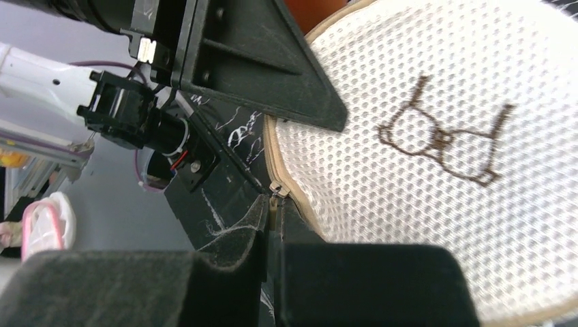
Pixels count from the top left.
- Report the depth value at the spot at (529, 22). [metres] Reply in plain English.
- Relative to the camera, the spot at (529, 22) sits at a depth of 0.125 m.
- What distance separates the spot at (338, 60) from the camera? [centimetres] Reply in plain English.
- In this image, the depth of the spot at (338, 60) is roughly 15.5 cm.
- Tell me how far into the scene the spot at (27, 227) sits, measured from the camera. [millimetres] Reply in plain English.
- The camera sees the spot at (27, 227) at a depth of 593 mm.
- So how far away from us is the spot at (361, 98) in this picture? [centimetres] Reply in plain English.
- The spot at (361, 98) sits 14.9 cm from the camera.
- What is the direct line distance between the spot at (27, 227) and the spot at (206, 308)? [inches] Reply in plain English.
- The distance of the spot at (27, 227) from the spot at (206, 308) is about 30.1 in.
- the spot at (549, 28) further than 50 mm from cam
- yes
